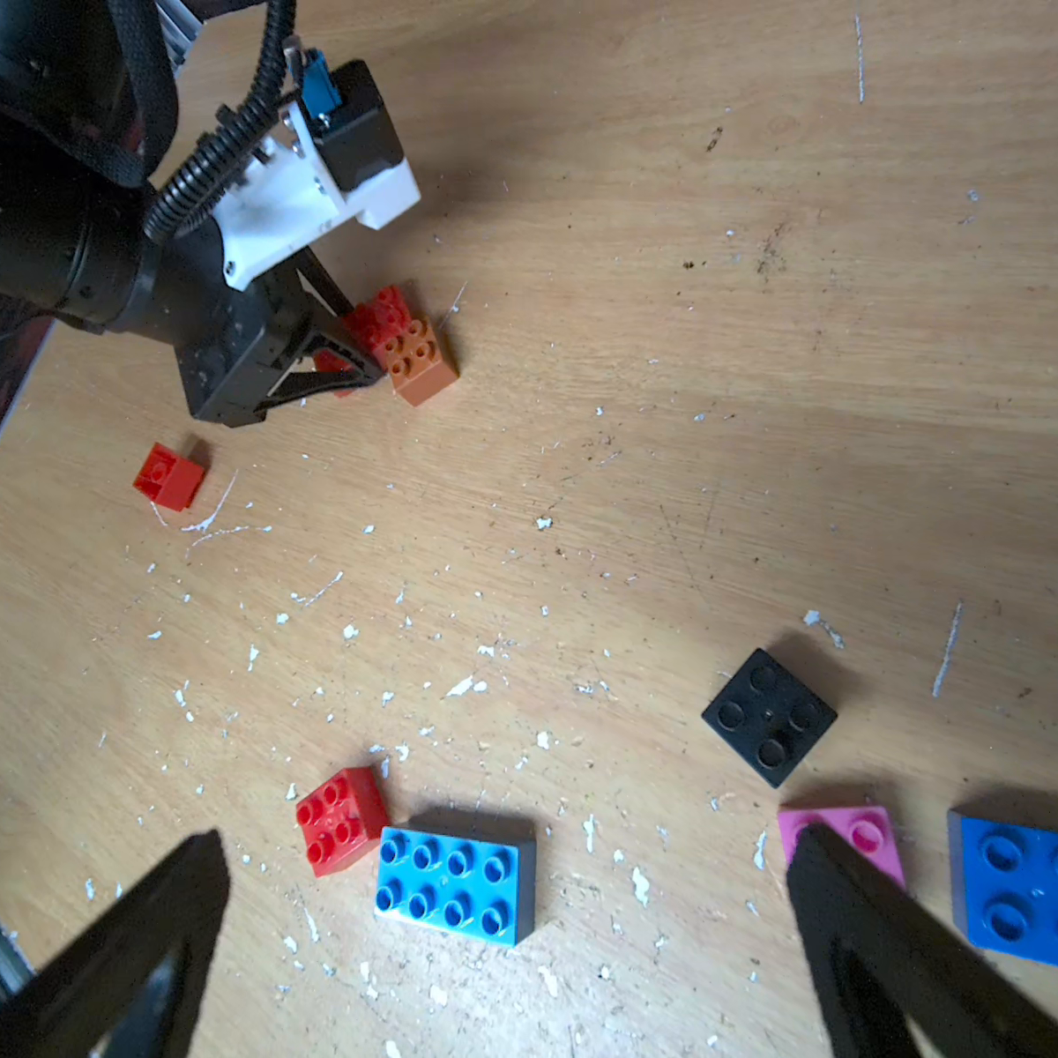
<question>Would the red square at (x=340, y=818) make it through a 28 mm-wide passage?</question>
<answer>No.</answer>
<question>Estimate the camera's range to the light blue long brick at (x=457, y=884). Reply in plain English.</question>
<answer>Measured from the camera, the light blue long brick at (x=457, y=884) is 232 mm away.</answer>
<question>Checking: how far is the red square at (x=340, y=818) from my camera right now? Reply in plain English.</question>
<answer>The range from the camera to the red square at (x=340, y=818) is 263 mm.</answer>
